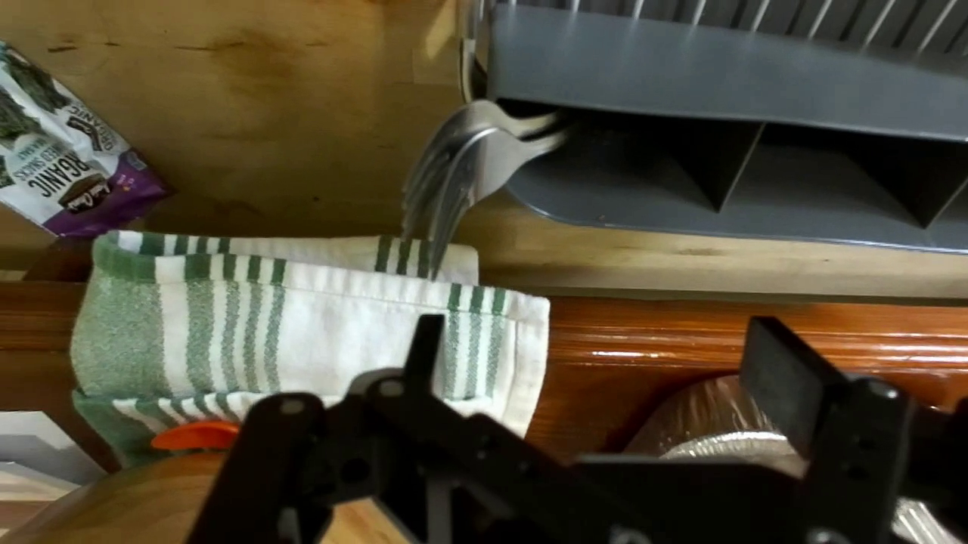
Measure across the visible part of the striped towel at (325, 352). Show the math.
True span ≈ 23.6 cm
Endpoints: (71, 346), (545, 358)
Apparent span = √((545 - 71)² + (358 - 346)²) = 474 px
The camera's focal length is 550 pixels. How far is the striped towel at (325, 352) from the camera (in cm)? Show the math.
Depth = focal length × true span / apparent span = 550 × 23.6 / 474 = 27.4 cm
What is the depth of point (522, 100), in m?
0.20
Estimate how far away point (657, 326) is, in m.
0.30
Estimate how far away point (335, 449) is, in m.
0.11
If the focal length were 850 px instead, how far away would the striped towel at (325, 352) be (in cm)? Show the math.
Depth = focal length × true span / apparent span = 850 × 23.6 / 474 = 42.3 cm
